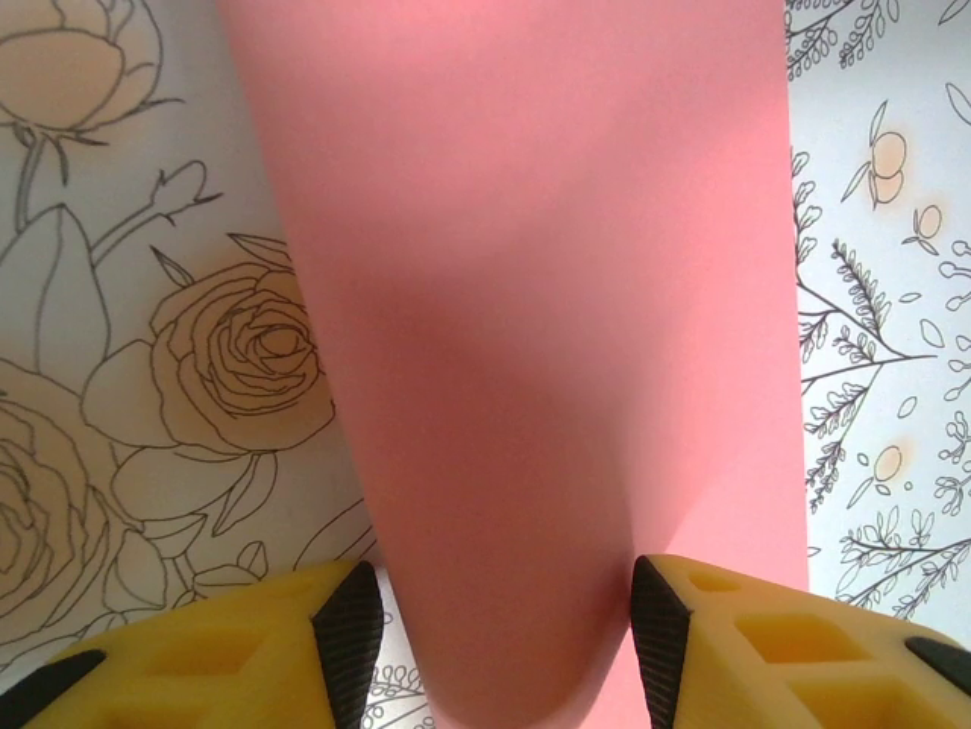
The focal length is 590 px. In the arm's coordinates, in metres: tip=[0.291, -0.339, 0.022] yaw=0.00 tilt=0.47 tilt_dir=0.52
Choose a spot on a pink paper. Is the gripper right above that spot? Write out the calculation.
Pink paper: pixel (531, 336)
Going straight down, the gripper lands at: (502, 581)
Error right in the image ≈ 0.005 m
Error up in the image ≈ 0.039 m
Image right, in the arm's axes = (cos(yaw), sin(yaw)) = (cos(0.00), sin(0.00)) = (1.000, 0.000)
Image up, in the arm's axes = (-sin(yaw), cos(yaw)) = (0.000, 1.000)
Move = error right × image right + error up × image up = 0.005 × (1.000, 0.000) + 0.039 × (0.000, 1.000) = (0.005, 0.039) m
Target = tip + move = (0.291, -0.339) + (0.005, 0.039) = (0.296, -0.300) m
Distance to move = √(0.005² + 0.039²) = 0.039 m
Lined up (within 0.02 m)? 0.039 ≥ 0.02, so no
